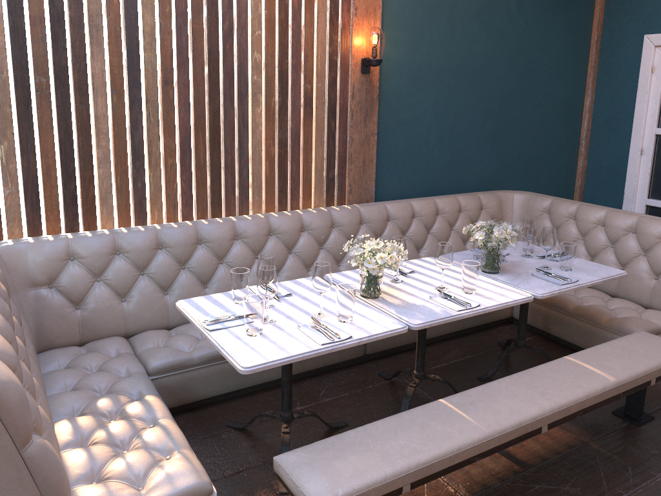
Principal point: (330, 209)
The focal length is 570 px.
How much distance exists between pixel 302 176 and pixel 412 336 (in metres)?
1.32

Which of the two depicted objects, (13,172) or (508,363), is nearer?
(13,172)

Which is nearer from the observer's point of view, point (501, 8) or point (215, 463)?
point (215, 463)

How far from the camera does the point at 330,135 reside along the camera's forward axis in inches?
160

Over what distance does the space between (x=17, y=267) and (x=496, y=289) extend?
8.18 feet

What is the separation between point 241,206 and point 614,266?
265cm

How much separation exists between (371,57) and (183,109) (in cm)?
135

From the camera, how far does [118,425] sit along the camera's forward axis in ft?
7.59

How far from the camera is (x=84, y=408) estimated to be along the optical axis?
2.48 metres

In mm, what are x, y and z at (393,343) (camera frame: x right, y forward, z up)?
(403, 3656, -860)

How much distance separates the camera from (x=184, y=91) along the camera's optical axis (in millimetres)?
3462

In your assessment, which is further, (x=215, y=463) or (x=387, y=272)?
(x=387, y=272)

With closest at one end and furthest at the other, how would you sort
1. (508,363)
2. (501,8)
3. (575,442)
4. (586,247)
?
(575,442) < (508,363) < (586,247) < (501,8)

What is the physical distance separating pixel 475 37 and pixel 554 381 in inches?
118

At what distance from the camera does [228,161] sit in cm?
370

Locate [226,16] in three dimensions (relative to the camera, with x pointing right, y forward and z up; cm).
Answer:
(-64, 351, 119)

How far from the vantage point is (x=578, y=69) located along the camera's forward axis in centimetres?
540

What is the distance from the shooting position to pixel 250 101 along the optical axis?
372 cm

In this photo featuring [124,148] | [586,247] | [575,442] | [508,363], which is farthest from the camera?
[586,247]

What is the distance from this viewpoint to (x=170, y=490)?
1976mm

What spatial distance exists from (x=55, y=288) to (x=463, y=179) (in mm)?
3259

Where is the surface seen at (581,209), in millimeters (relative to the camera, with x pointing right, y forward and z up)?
(1915, 4351, -1)

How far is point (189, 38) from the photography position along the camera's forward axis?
3467 millimetres
